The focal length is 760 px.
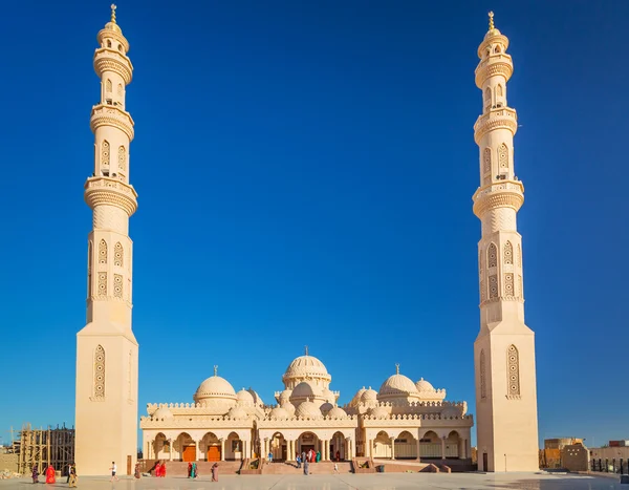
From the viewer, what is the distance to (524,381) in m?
40.8

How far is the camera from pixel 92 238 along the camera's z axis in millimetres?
40875

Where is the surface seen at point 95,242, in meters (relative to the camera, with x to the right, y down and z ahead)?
(-11.71, -0.11, 40.66)

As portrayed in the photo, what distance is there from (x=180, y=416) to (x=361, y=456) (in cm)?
1231

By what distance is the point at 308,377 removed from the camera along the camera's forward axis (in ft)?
189

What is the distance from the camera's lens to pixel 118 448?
37781 millimetres

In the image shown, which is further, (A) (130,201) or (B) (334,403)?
(B) (334,403)

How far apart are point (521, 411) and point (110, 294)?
22692 millimetres

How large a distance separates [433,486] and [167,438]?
2350 cm

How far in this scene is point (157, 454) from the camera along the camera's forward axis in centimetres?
4700

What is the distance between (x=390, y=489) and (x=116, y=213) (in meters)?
22.9

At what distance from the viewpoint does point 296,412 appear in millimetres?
49031

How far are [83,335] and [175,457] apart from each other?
12329 mm

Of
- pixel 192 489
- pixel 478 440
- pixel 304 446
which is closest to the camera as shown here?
pixel 192 489

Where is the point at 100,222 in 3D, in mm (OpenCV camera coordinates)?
(-11640, -1195, 41188)

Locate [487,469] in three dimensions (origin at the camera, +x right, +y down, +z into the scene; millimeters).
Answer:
(9298, 12023, 40656)

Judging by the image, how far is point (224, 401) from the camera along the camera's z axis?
53188mm

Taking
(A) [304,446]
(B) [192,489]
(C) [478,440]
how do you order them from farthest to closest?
(A) [304,446] > (C) [478,440] > (B) [192,489]

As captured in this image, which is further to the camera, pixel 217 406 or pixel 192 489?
pixel 217 406

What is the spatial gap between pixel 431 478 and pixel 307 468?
730 centimetres

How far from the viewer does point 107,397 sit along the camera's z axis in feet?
126

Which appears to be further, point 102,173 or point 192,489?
point 102,173

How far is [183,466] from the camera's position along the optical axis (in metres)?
42.3
